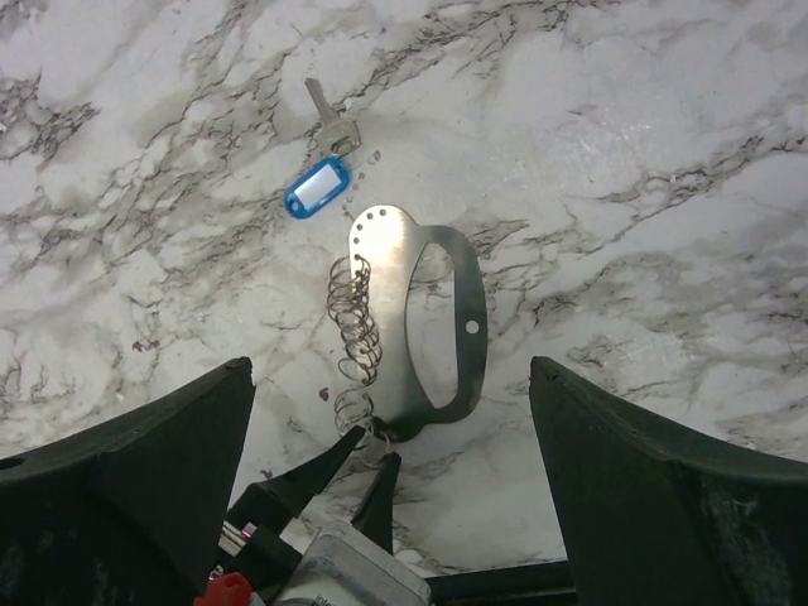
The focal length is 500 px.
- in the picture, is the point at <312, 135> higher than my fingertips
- Yes.
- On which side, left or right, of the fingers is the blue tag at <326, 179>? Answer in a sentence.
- To bring the tool in line with the blue tag at <326, 179>, nudge it left.
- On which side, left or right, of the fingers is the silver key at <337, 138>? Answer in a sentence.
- To bring the tool in line with the silver key at <337, 138>, nudge it left.
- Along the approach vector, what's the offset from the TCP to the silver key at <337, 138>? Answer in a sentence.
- The gripper's remaining advance to be level with the silver key at <337, 138> is 0.194 m.
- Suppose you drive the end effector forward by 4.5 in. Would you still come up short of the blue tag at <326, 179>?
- Yes.
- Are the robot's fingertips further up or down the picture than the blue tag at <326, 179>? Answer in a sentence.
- The robot's fingertips are further down in the picture.
